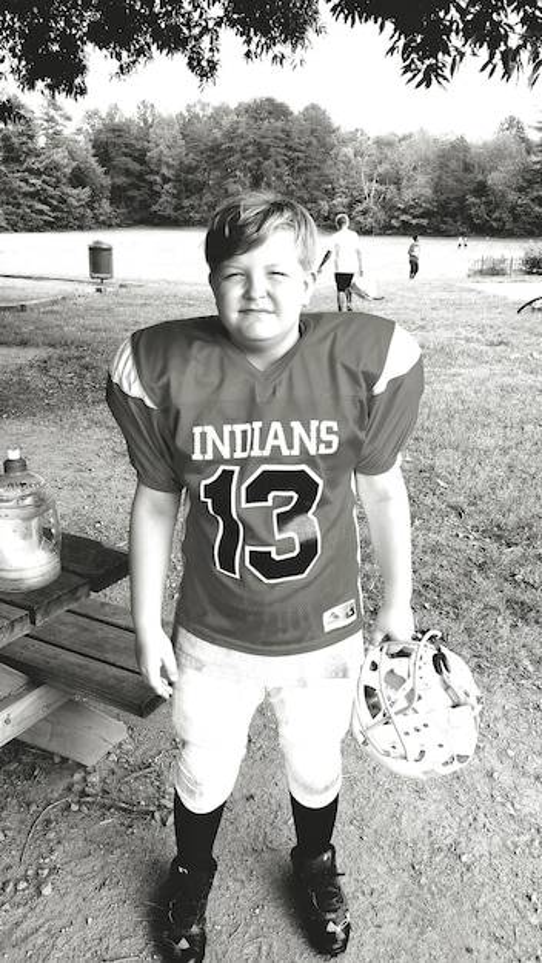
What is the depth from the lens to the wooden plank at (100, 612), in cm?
265.0
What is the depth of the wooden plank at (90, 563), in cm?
215.6
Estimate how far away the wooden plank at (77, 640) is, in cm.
250.6
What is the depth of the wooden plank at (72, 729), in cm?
256.1
